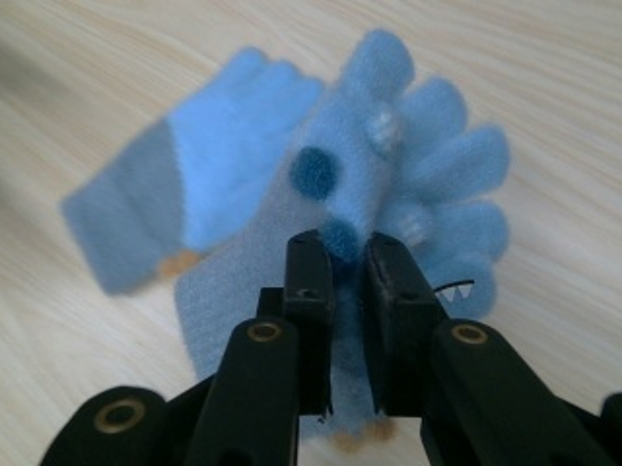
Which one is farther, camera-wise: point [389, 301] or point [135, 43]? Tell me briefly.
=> Of the pair point [389, 301] and point [135, 43], the one farther out is point [135, 43].
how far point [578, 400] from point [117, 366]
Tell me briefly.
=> Point [578, 400] and point [117, 366] are 193 mm apart.
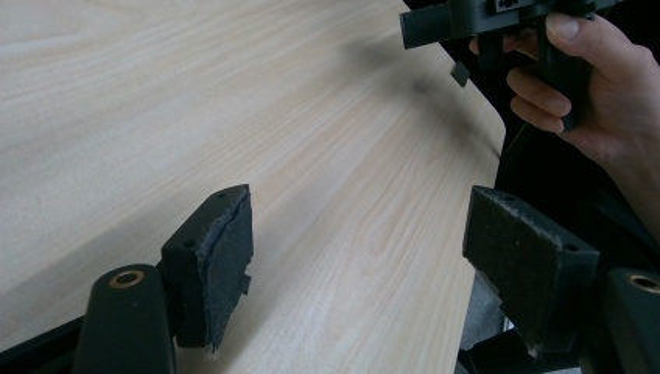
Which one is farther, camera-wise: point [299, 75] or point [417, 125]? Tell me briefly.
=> Of the pair point [299, 75] and point [417, 125], the one farther out is point [417, 125].
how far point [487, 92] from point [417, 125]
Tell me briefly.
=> Point [487, 92] and point [417, 125] are 215 mm apart.
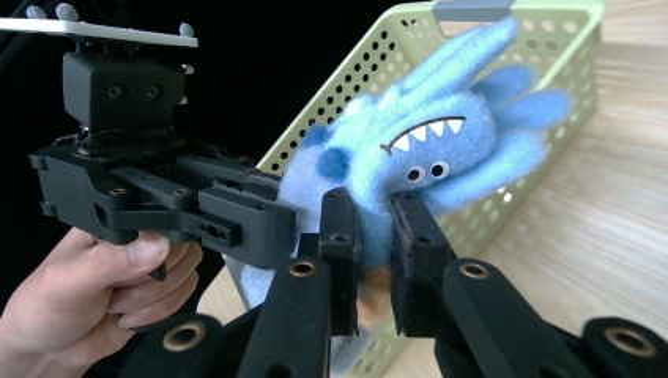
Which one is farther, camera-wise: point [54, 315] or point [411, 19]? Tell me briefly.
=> Of the pair point [54, 315] and point [411, 19], the one farther out is point [411, 19].
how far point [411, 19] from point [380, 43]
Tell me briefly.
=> Point [411, 19] and point [380, 43] are 39 mm apart.
